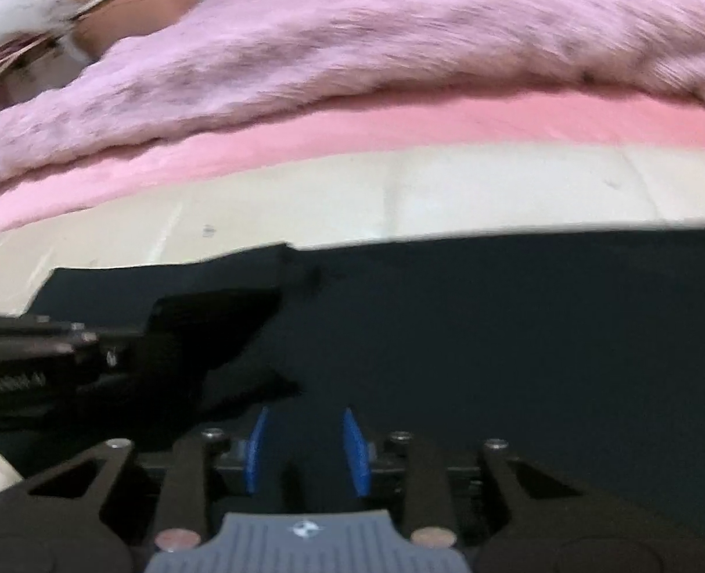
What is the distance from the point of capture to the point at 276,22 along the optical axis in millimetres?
395

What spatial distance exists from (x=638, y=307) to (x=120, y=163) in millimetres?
553

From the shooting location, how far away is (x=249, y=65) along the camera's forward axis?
405 millimetres

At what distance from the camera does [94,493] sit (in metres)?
0.06

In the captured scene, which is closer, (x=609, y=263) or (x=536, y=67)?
(x=609, y=263)

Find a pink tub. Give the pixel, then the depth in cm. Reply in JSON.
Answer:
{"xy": [139, 8], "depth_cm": 145.3}

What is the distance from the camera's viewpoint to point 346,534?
56 millimetres

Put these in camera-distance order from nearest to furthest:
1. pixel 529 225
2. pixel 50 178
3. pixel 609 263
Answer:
pixel 609 263
pixel 529 225
pixel 50 178

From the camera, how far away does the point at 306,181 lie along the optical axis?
35.3 centimetres

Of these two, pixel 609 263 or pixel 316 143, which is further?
pixel 316 143

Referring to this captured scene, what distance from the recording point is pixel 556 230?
9.90 inches

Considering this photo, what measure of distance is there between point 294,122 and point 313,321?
0.854 feet

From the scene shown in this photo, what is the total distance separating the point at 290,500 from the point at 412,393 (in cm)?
7.5

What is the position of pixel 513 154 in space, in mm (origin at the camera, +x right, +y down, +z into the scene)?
(127, -103, 316)

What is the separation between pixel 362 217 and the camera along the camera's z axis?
0.30 metres

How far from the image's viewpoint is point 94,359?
0.14m

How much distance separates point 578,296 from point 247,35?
40.0cm

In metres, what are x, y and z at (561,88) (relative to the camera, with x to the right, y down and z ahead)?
(0.205, -0.191, 0.355)
